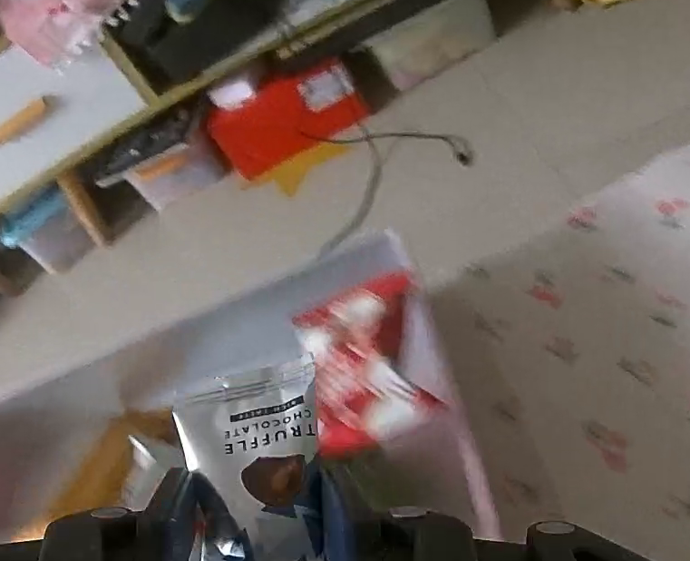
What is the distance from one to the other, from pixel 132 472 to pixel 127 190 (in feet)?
3.197

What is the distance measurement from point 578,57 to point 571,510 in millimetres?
850

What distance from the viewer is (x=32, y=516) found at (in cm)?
31.0

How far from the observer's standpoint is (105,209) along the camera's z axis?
1134 mm

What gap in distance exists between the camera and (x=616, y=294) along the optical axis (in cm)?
26.6

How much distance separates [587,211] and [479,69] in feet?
2.495

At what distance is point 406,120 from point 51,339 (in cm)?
66.4

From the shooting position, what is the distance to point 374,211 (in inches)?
34.89

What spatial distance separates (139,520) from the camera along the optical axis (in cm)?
10.0

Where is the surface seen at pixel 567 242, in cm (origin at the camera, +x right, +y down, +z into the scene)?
(10.1, -1.8, 29.5)

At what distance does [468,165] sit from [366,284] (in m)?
0.639

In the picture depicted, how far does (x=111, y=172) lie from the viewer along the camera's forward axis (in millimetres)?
1022

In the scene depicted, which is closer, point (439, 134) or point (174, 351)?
point (174, 351)

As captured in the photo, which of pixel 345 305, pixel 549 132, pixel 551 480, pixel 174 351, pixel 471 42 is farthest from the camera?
pixel 471 42

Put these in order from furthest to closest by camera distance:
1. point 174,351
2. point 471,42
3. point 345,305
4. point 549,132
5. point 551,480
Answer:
point 471,42, point 549,132, point 174,351, point 345,305, point 551,480

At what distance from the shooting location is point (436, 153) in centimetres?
91.1

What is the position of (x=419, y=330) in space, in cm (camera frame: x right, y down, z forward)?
(2.7, 1.8, 24.1)

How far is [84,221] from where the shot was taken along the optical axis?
1.088 meters

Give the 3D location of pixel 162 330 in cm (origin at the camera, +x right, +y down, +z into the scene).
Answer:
(-8.4, 2.3, 30.5)

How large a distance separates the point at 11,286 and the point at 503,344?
1125 mm

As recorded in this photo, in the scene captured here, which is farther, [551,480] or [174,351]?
[174,351]

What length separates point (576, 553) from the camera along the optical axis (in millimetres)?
83
